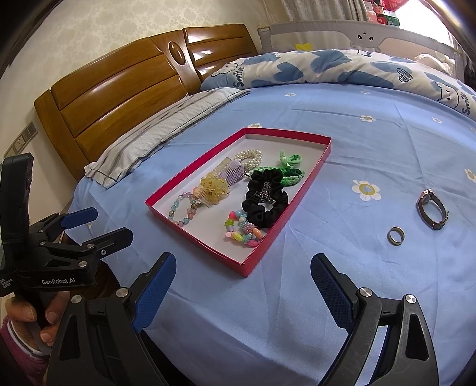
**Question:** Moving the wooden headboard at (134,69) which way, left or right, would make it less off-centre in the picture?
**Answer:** right

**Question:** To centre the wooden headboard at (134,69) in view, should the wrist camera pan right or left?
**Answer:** left

